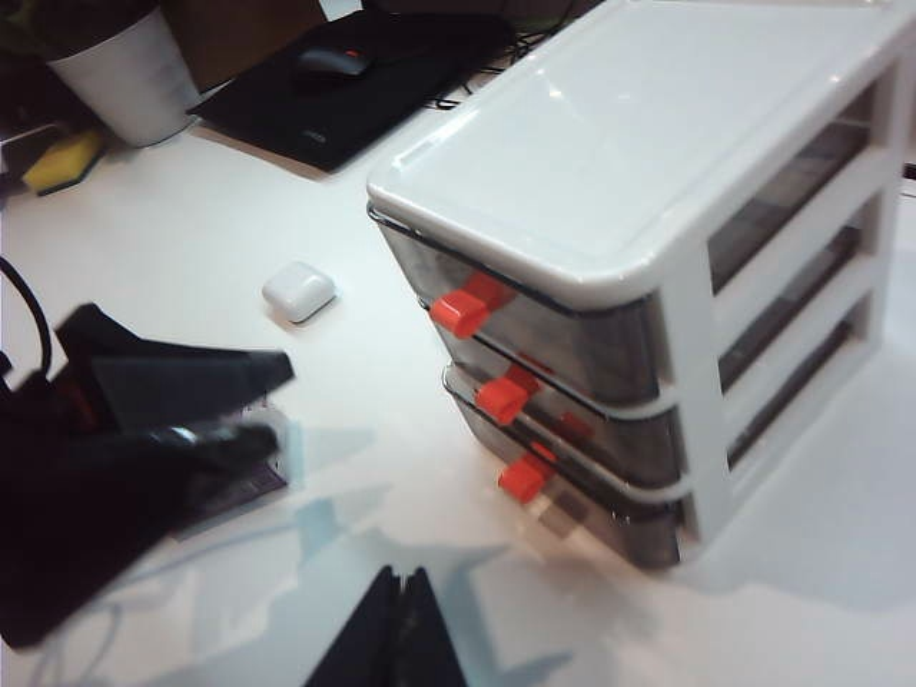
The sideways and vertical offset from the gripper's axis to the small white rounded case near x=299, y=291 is 4.7 inches left and 5.3 inches down.
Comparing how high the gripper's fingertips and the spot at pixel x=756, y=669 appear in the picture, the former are higher.
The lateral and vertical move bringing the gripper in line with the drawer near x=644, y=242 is 2.2 inches right and 0.5 inches up.
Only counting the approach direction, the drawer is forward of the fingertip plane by 4.1 inches.
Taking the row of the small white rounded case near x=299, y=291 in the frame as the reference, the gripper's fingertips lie below it.
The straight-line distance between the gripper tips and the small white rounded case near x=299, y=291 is 15.8 inches.
